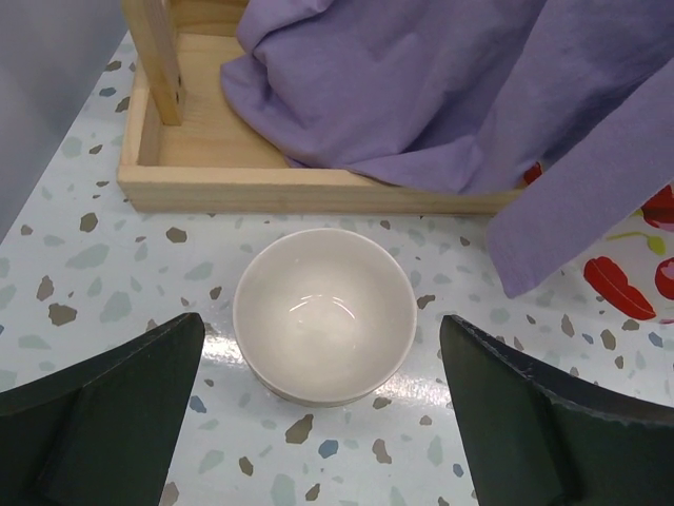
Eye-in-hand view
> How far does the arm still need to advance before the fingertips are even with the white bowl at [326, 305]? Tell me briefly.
About 10.3 cm.
